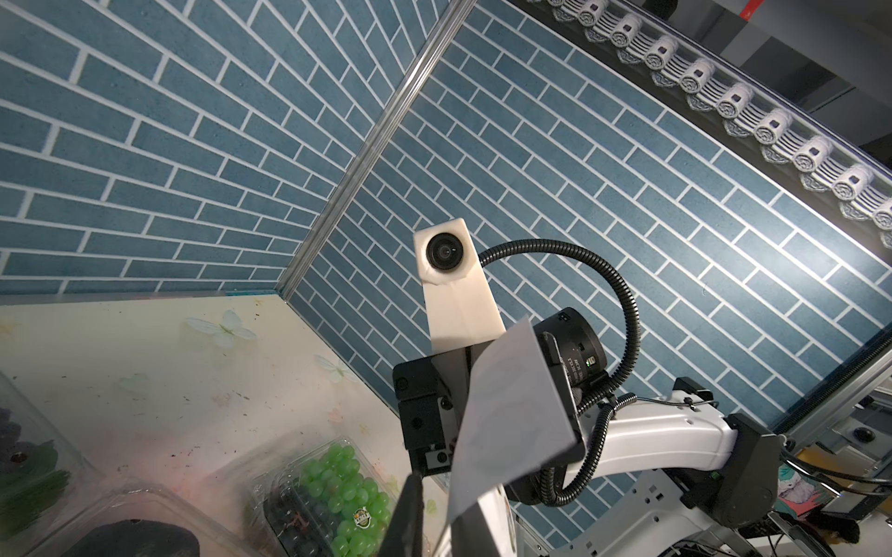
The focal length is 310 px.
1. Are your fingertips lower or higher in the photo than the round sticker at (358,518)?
In the photo, the fingertips appear higher than the round sticker at (358,518).
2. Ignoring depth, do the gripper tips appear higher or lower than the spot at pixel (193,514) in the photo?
In the photo, the gripper tips appear higher than the spot at pixel (193,514).
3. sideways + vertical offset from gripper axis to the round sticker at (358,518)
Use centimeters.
It's 8.7 centimeters to the left and 28.0 centimeters down.
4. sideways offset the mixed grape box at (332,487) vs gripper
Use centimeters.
2.8 centimeters to the left, approximately.
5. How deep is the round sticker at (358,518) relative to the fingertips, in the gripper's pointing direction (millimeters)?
148 millimeters or so.
